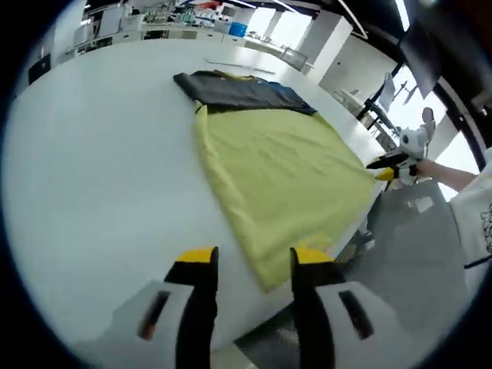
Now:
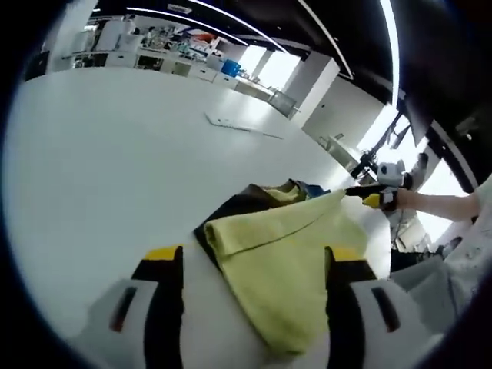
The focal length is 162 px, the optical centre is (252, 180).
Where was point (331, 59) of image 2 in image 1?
[342, 18]
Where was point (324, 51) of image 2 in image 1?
[334, 10]
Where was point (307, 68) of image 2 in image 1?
[317, 27]
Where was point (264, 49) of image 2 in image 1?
[273, 10]
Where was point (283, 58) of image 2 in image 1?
[293, 17]
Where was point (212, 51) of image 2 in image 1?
[218, 16]
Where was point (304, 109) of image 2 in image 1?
[318, 65]
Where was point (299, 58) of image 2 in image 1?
[310, 17]
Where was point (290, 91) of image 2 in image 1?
[303, 48]
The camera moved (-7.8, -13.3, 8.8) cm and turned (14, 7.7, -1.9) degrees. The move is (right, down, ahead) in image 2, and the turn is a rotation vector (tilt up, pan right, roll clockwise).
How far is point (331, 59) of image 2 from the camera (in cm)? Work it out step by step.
Same point in image 1: (342, 18)
Lens distortion: too large to triangulate
Depth ≈ 302.2 cm
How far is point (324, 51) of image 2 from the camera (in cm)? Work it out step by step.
Same point in image 1: (334, 10)
Lens distortion: too large to triangulate
Depth ≈ 303.5 cm
